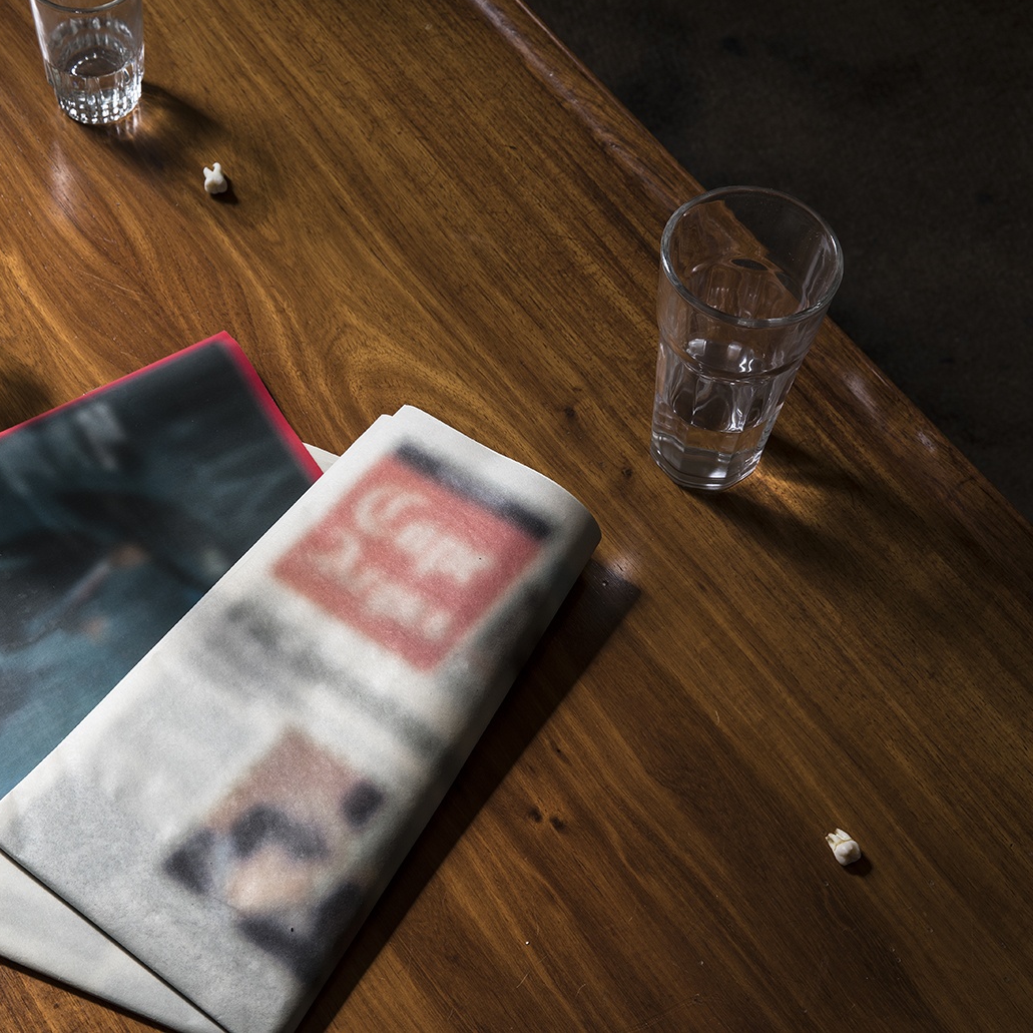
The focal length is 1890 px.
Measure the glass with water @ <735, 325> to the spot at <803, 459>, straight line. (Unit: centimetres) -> Around 11.8 cm.
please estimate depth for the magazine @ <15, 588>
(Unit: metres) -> Around 0.785 m.
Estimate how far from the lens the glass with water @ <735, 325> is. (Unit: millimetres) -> Around 756 mm.
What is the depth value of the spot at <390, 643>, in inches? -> Around 30.1 in.
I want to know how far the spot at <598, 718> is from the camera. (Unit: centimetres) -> Around 77.9 cm.
